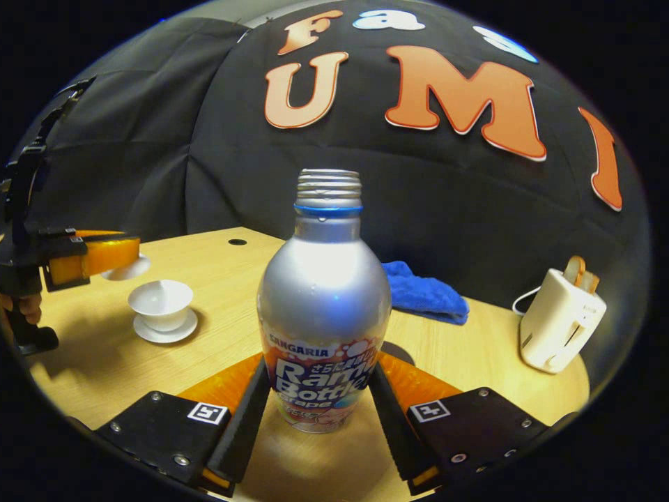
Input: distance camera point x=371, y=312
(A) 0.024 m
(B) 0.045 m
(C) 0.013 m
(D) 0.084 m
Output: D
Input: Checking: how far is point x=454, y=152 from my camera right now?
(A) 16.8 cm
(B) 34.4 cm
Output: B
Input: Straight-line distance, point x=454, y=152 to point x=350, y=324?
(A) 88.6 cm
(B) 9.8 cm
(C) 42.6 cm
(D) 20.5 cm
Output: C
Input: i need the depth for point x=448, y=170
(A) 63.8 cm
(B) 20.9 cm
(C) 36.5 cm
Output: C
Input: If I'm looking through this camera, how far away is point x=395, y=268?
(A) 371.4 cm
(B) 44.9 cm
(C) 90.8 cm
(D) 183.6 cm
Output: B
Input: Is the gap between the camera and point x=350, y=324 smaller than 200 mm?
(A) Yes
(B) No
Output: A
